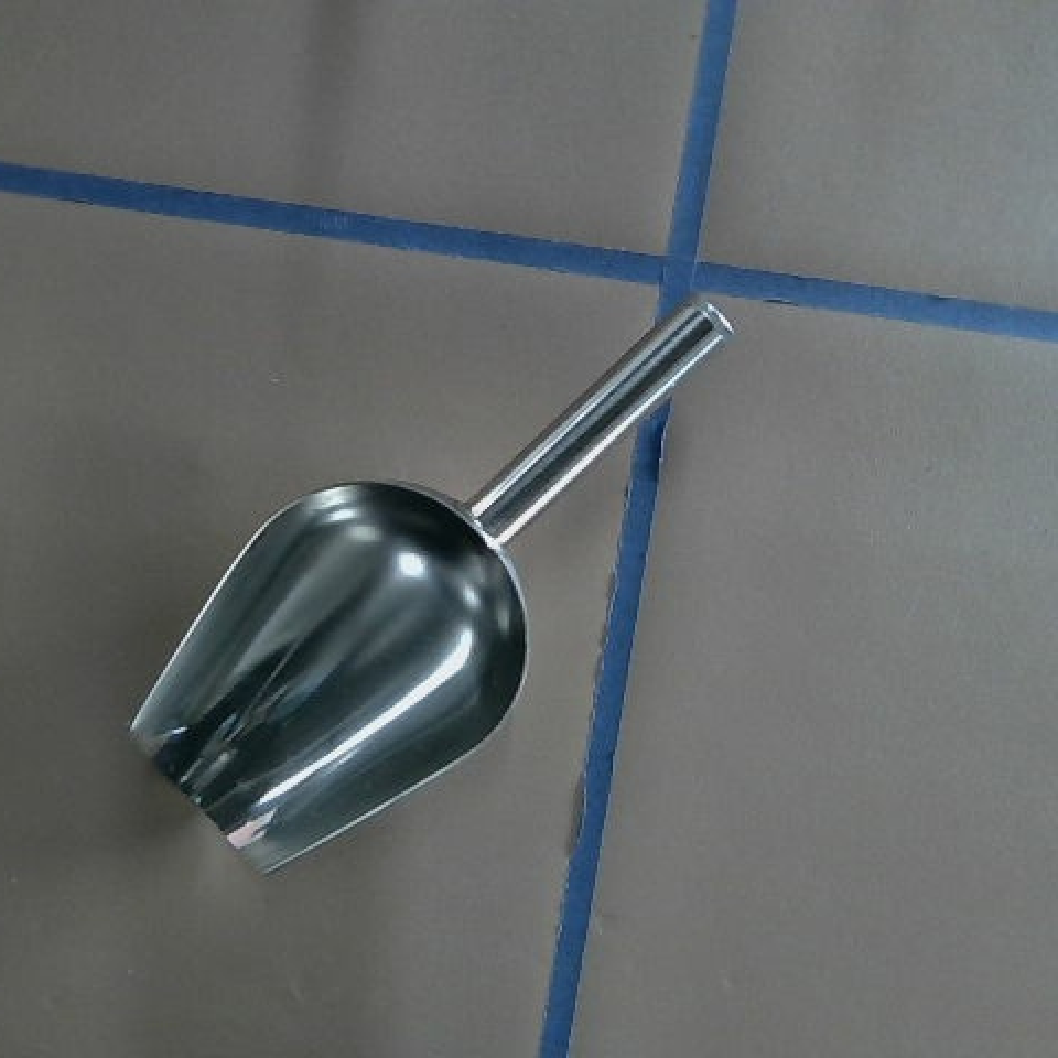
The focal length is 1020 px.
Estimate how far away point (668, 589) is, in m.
0.36
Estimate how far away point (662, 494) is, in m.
0.36
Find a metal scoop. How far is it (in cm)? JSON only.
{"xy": [353, 655], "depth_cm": 33.2}
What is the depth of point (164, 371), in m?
0.36
